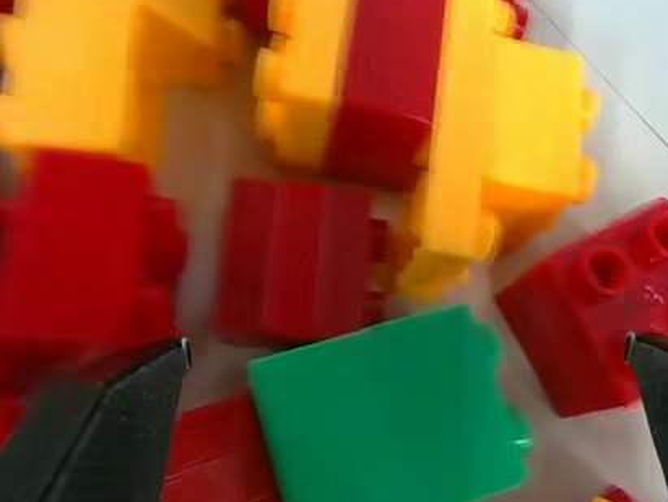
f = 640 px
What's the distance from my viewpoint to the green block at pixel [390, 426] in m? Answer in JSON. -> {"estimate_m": 0.097}
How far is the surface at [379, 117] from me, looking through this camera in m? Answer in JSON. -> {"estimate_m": 0.107}
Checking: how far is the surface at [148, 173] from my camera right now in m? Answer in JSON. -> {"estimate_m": 0.102}
